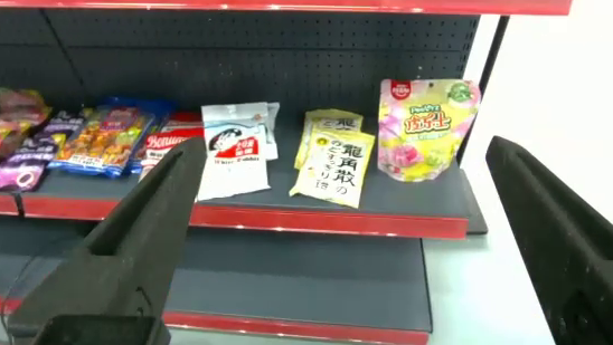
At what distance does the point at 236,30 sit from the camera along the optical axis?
738mm

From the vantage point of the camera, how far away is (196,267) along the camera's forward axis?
1.047 metres

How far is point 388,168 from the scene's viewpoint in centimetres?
71.1

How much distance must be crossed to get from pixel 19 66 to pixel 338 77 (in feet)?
2.434

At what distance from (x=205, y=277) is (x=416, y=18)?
83.5 centimetres

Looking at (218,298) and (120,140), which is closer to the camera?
(120,140)

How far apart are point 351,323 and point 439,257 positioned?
0.353m

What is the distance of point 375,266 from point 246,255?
36.4 centimetres

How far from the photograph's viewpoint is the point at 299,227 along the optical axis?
689 millimetres

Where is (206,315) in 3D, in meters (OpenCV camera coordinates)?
(-0.259, 0.372, 0.969)

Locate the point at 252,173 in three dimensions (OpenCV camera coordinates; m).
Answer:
(-0.103, 0.002, 0.706)

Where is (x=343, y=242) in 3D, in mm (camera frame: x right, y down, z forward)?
(109, 204, 1066)

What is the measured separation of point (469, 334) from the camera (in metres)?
0.960

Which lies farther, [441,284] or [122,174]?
[441,284]

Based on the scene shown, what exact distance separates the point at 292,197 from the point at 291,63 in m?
0.295

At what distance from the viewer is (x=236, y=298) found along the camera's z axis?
38.83 inches

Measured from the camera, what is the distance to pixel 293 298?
97.8 centimetres

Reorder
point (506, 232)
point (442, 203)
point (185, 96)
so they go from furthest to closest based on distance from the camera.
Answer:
point (506, 232), point (185, 96), point (442, 203)

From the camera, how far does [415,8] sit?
14.65 inches

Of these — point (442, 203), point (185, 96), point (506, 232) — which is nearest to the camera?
point (442, 203)

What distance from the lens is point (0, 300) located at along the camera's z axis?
40.66 inches

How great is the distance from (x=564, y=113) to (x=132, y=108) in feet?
5.093

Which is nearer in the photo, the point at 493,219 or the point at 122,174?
the point at 122,174
